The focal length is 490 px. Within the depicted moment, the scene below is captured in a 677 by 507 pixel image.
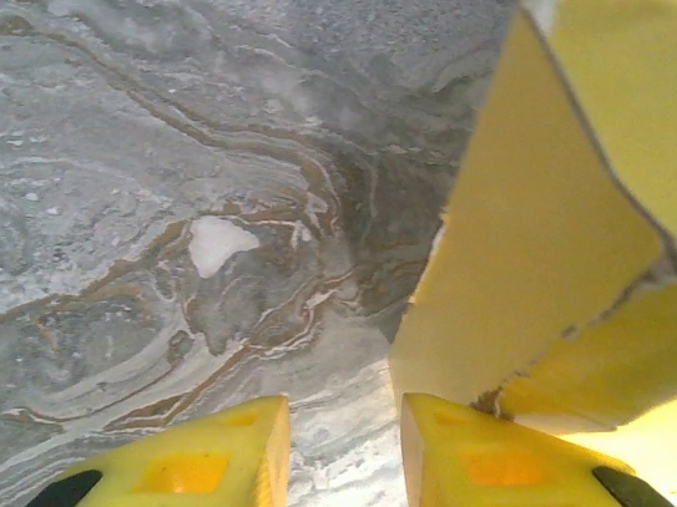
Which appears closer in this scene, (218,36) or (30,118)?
(30,118)

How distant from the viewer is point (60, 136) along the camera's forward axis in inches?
5.70

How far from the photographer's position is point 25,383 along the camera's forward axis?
0.13 m

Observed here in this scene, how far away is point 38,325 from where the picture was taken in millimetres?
133

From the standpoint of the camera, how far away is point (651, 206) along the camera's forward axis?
0.04 meters

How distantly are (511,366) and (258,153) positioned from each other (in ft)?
0.39

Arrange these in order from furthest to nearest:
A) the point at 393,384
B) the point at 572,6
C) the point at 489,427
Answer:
the point at 393,384, the point at 489,427, the point at 572,6

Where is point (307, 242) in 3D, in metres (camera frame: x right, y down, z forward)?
(-0.011, -0.004, 0.166)

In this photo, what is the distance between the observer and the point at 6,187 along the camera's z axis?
0.14 meters

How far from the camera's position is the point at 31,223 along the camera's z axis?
13.7 centimetres

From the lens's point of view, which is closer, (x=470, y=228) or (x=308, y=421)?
(x=470, y=228)

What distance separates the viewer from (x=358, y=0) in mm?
196

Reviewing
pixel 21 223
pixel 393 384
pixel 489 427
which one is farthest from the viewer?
pixel 393 384

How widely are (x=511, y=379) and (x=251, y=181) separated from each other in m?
0.11

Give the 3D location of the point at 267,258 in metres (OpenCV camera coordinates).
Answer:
(-0.023, 0.002, 0.160)

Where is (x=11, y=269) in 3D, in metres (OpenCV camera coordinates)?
(-0.090, 0.004, 0.133)

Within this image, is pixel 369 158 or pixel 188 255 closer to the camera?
pixel 188 255

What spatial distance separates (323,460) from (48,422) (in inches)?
3.08

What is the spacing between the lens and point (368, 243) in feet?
0.57

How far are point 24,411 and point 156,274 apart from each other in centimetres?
4.8

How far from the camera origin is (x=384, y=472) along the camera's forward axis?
0.520 feet

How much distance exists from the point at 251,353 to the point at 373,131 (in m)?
0.09

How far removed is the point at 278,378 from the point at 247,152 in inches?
2.95
